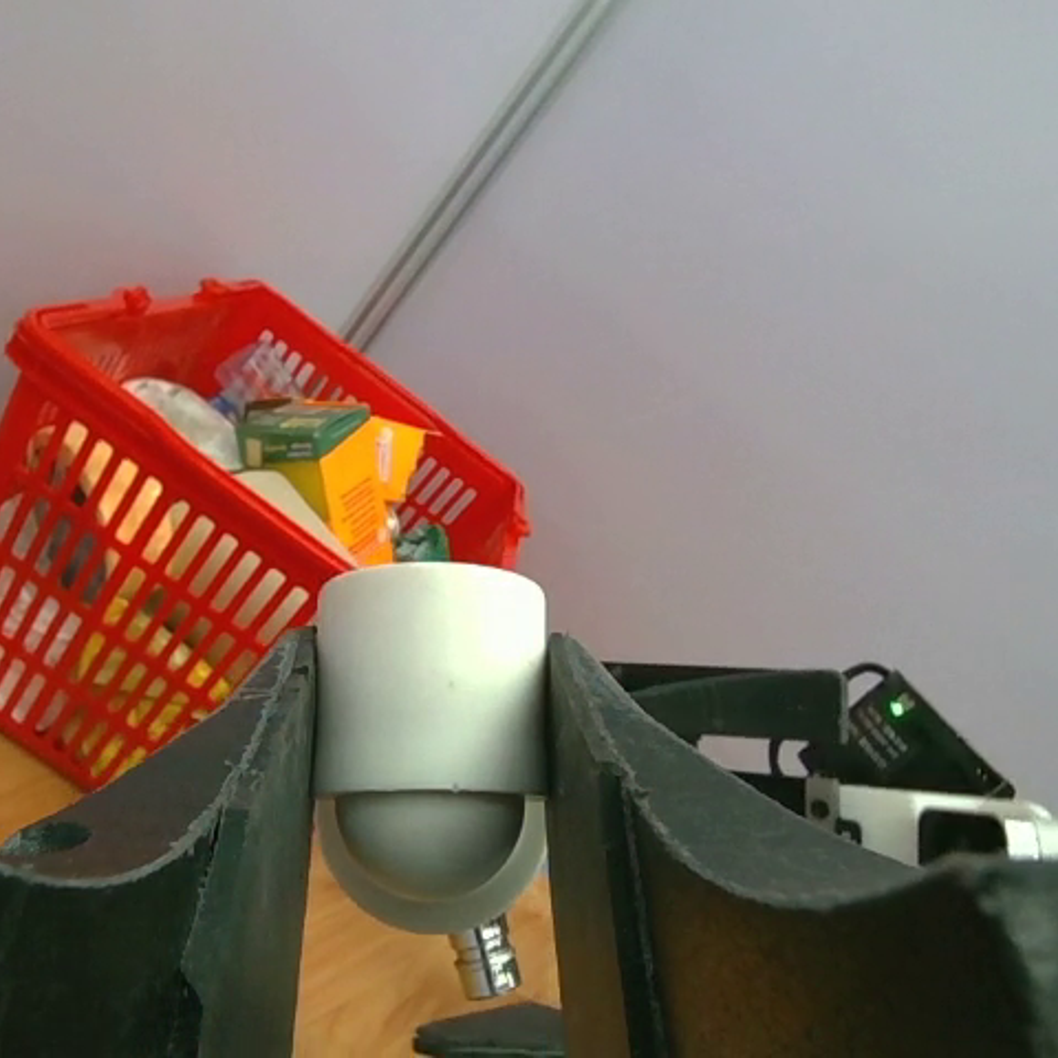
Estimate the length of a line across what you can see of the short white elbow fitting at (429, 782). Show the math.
True size ≈ 5.3 cm
Edges: (429, 563), (429, 933)
Size in pixels = 933 - 563 = 370 px
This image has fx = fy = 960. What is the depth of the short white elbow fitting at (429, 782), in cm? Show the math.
Depth = focal length × true size / size in pixels = 960 × 5.3 / 370 = 13.8 cm
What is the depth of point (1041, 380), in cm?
75.7
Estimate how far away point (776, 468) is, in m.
0.849
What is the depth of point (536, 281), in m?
0.967
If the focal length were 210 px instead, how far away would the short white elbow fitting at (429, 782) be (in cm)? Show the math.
Depth = focal length × true size / size in pixels = 210 × 5.3 / 370 = 3.0 cm
